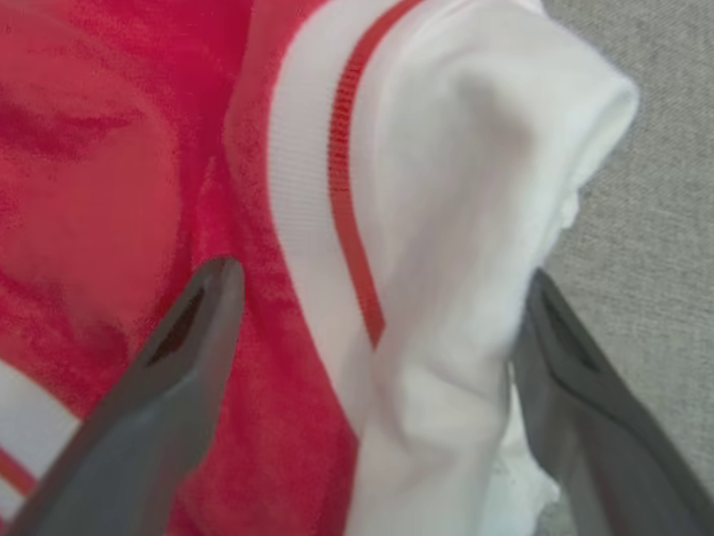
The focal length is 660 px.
Pixel (669,62) appears at a camera distance of 158 millimeters.
The offset in depth of pixel (703,6) relative to pixel (588,115) is 71 millimeters.
For pixel (109,219) versus pixel (640,201), the deeper object is pixel (640,201).
The estimated distance from pixel (669,62) to pixel (640,201) is 38 millimeters.
Relative to the camera, pixel (71,401) sits at a depth of 112 millimeters.
Pixel (267,535) and pixel (71,401) sit about 40 millimeters from each other.
The image puts pixel (267,535) at a depth of 106 millimeters.
